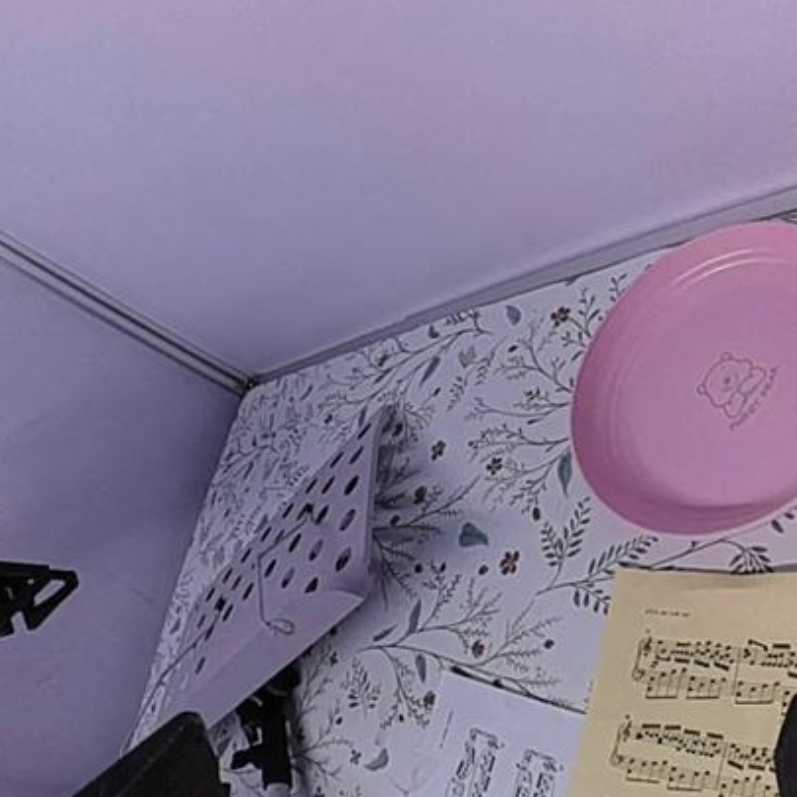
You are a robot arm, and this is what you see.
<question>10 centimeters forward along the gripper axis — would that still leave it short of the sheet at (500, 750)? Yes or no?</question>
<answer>Yes</answer>
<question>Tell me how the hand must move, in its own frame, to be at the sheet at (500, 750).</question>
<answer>Right: 0.4 centimeters, down: 25.1 centimeters and forward: 18.2 centimeters</answer>
